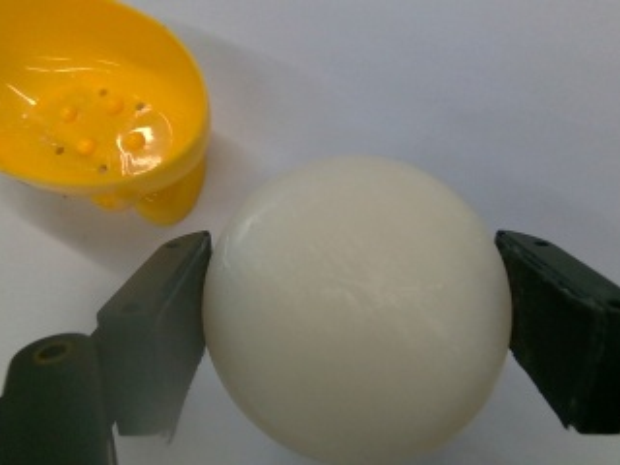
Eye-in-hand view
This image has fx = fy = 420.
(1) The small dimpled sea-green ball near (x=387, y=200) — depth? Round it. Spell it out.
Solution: Not in the image
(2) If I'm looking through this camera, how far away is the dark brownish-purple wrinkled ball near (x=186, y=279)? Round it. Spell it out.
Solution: Not visible
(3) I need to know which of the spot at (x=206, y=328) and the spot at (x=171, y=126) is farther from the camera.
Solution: The spot at (x=171, y=126)
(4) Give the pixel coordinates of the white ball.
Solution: (x=355, y=307)
